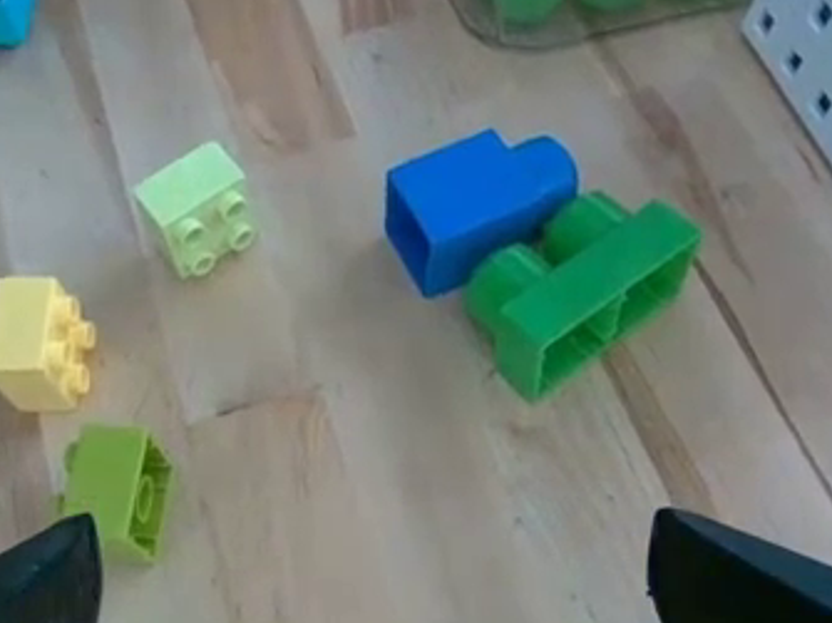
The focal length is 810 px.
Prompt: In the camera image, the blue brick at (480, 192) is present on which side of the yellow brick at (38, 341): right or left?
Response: right

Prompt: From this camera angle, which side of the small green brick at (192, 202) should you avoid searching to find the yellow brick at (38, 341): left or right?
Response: right

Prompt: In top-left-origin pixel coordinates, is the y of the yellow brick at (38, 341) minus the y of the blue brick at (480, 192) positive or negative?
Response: positive

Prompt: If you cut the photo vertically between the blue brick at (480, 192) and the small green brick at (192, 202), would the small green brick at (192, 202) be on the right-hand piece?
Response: no

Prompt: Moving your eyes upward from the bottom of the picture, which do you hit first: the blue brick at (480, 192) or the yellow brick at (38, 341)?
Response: the yellow brick

